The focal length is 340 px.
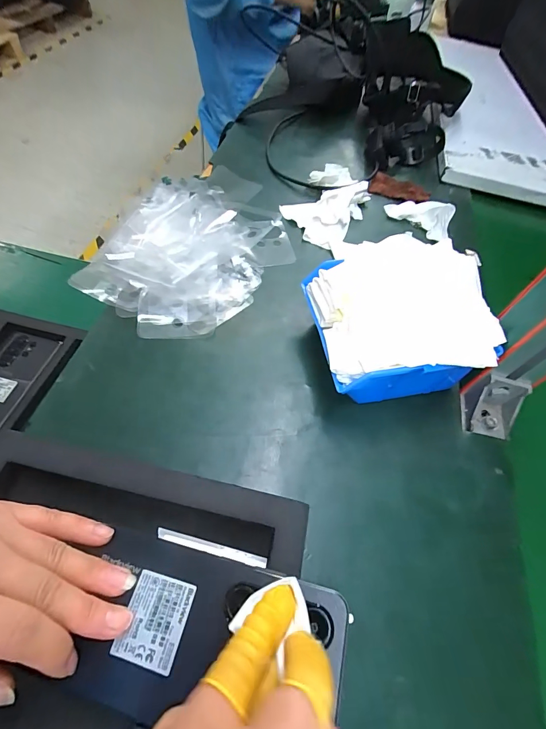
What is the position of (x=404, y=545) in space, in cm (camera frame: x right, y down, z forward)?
(9.6, 13.2, 25.1)

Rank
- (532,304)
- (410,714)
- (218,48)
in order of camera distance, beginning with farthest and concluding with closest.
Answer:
(218,48)
(532,304)
(410,714)

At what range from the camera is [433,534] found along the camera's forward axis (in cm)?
25.6

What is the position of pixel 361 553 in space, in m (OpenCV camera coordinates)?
(0.063, 0.135, 0.246)

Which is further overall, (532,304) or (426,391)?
(426,391)

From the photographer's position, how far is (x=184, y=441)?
280 mm

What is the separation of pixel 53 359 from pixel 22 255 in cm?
29.6

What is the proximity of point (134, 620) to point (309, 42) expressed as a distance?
2.952 ft

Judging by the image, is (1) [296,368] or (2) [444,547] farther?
(1) [296,368]

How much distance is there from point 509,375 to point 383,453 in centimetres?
12.3

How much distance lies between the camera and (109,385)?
30.1cm

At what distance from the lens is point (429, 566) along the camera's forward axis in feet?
0.802

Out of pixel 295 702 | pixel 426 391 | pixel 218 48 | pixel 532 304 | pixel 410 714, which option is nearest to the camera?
pixel 295 702

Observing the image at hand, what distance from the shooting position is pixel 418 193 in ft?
1.612

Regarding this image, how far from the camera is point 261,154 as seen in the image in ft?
1.779

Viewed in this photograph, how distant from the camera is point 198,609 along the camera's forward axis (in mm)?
191

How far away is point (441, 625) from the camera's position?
0.226 meters

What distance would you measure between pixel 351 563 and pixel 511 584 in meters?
0.110

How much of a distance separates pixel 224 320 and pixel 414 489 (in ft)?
0.747

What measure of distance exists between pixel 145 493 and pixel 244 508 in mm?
65

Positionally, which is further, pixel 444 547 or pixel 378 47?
pixel 378 47

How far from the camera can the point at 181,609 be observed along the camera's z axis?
192 millimetres

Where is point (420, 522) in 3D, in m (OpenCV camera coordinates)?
(0.112, 0.119, 0.260)
